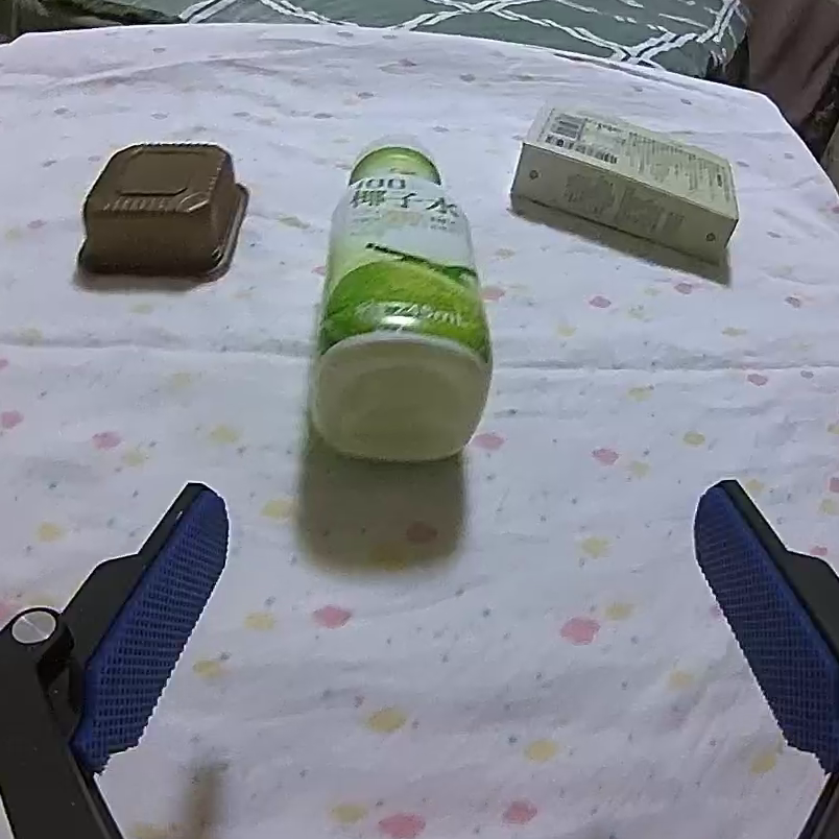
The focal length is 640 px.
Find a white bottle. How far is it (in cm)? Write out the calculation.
Pixel: (404, 359)
Edges: (324, 292), (483, 312)
Size in the image = √((483 - 324)² + (312 - 292)²) = 160 px
True size ≈ 4.6 cm
Depth = focal length × true size / size in the image = 640 × 4.6 / 160 = 18.4 cm
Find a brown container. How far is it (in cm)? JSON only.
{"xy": [166, 209], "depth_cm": 23.3}
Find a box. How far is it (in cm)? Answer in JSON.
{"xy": [595, 166], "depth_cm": 30.7}
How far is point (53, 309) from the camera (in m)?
0.221
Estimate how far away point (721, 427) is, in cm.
23.6
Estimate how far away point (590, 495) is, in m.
0.205
